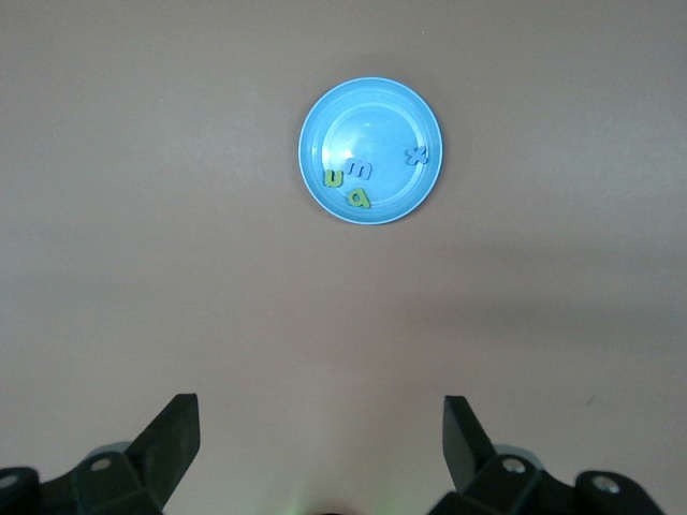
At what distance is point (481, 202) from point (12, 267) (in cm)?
74.7

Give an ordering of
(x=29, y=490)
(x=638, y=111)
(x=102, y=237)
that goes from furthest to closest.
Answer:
(x=102, y=237), (x=638, y=111), (x=29, y=490)

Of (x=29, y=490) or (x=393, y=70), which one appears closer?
(x=29, y=490)

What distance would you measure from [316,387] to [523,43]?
0.58m

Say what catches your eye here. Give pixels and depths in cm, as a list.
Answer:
- blue plate (370,113): 58.3 cm

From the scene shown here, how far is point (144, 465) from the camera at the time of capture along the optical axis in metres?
0.11

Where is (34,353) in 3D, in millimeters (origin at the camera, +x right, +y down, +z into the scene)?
(-525, 154, 693)

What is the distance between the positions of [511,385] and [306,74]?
55.6 cm

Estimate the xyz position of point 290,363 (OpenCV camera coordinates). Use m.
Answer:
(-0.090, 0.161, 0.662)

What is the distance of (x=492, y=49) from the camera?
0.56 metres

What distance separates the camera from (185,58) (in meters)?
0.59

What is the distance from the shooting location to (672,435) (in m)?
0.64

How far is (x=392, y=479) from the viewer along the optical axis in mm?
683

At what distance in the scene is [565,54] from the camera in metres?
0.56

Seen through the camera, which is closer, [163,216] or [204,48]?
[204,48]

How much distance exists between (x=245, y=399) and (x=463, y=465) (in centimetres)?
61.2

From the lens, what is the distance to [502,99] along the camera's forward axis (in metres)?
0.57

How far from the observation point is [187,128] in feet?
2.01
